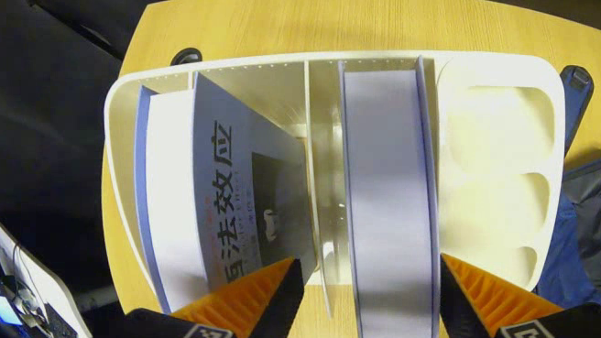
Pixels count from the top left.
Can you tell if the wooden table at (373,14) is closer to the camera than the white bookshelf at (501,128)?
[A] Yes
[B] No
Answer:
B
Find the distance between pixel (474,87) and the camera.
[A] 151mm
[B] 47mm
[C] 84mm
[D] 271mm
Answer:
A
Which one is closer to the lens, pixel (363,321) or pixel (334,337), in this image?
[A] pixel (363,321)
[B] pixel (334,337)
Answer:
A
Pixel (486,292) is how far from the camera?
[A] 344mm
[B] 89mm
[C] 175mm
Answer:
B
